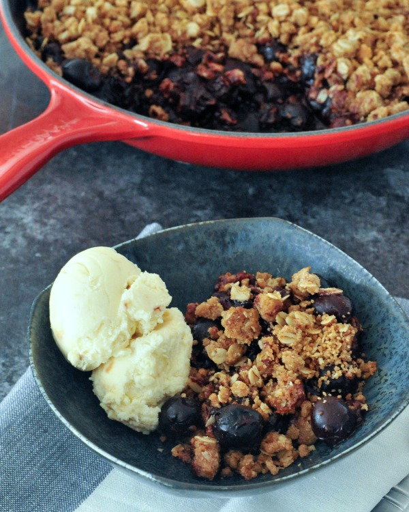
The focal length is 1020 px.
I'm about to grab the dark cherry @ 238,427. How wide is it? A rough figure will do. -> About 21 mm
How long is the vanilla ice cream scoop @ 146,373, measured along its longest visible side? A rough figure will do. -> About 53 mm
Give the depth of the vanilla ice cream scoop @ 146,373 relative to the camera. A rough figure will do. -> About 450 mm
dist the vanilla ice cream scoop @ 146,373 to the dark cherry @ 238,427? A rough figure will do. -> About 48 mm
